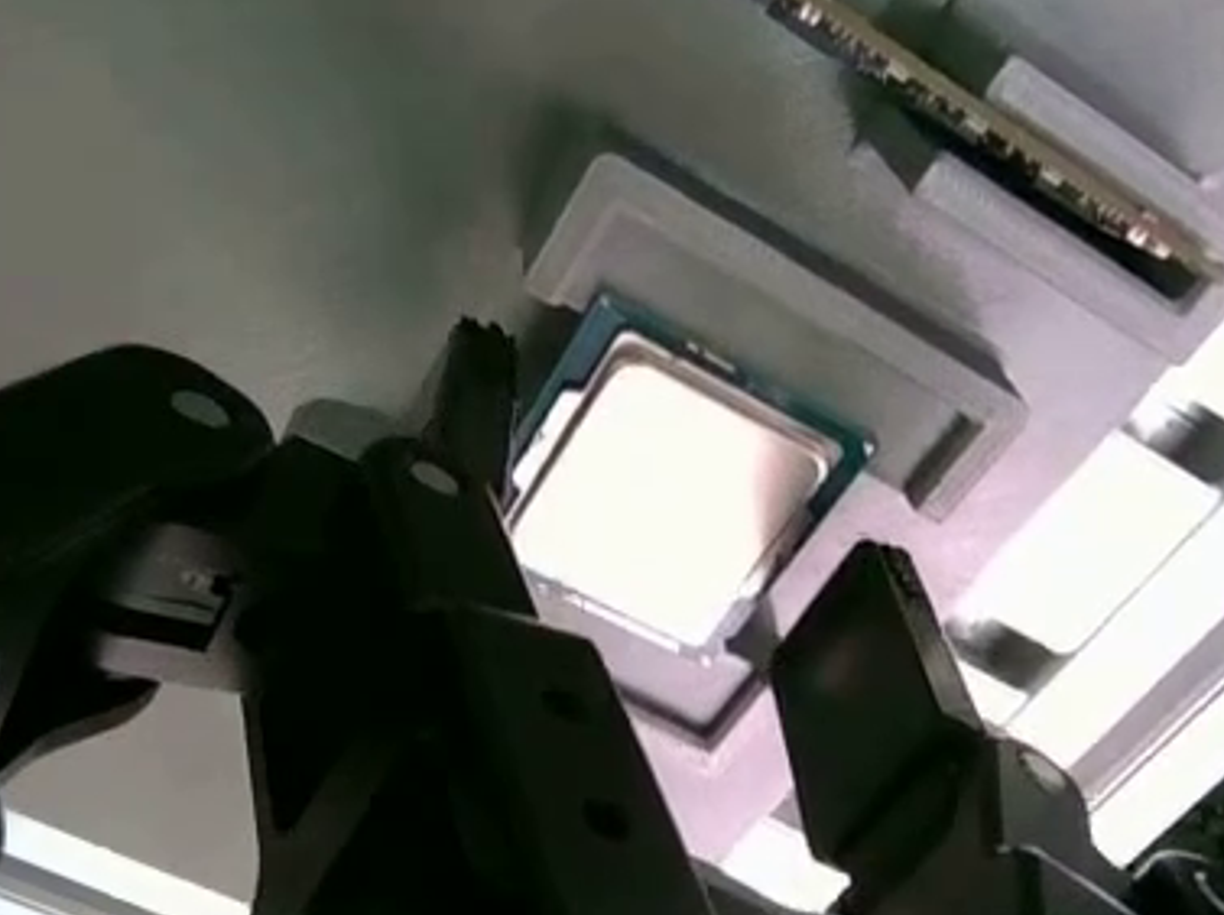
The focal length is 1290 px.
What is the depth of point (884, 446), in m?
0.152
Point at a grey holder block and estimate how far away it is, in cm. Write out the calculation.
Position in the image: (637, 231)
Edges: (555, 204), (1000, 453)
Size in the image = √((1000 - 555)² + (453 - 204)²) = 510 px
Real size ≈ 5.9 cm
Distance from the camera = focal length · real size / size in the image = 1290 · 5.9 / 510 = 14.9 cm
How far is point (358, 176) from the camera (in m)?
0.144
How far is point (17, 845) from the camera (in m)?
0.210
